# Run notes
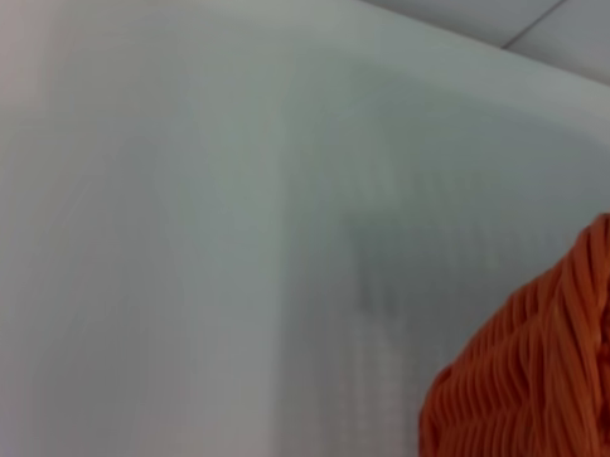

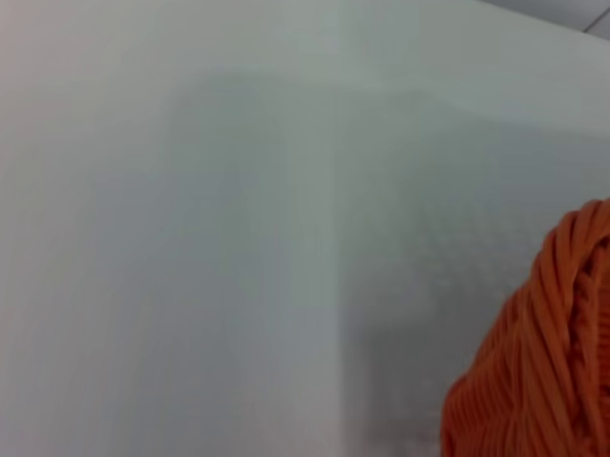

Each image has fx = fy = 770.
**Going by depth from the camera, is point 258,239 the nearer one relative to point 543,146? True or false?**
true

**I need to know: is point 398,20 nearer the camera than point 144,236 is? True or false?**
false

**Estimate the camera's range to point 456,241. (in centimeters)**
approx. 30.5 cm

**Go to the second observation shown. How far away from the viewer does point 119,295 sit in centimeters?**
approx. 24.1 cm

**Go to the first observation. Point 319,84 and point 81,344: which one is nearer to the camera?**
point 81,344

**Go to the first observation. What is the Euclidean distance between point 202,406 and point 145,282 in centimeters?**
approx. 5.1 cm

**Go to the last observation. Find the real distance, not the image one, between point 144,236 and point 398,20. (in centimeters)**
approx. 16.4 cm

